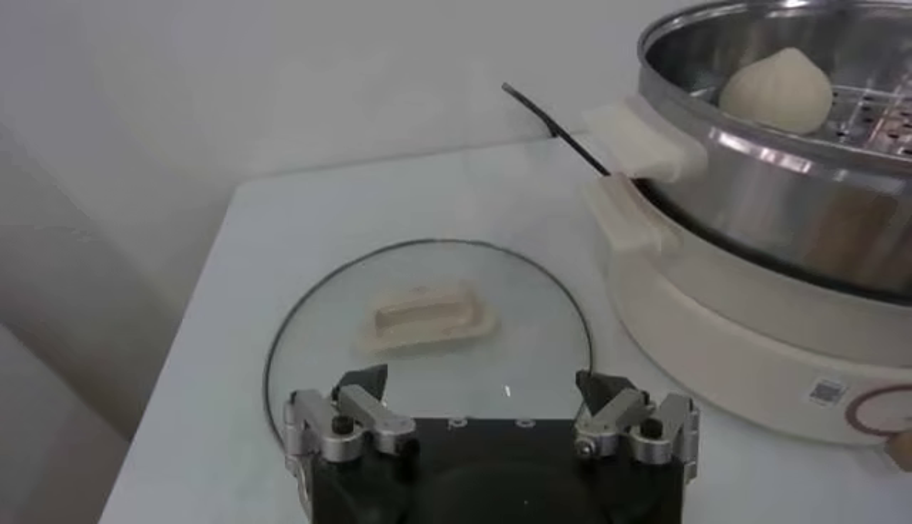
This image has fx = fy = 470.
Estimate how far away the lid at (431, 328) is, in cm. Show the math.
Actual size: about 27.7 cm
Opposite edges: (284, 329), (587, 328)
Size in the image = sqrt((587 - 284)^2 + (329 - 328)^2) = 303 px
Depth = focal length * actual size / size in the image = 470 * 27.7 / 303 = 43.0 cm
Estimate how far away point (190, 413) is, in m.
0.380
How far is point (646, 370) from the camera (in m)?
0.387
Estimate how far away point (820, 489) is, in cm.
31.4
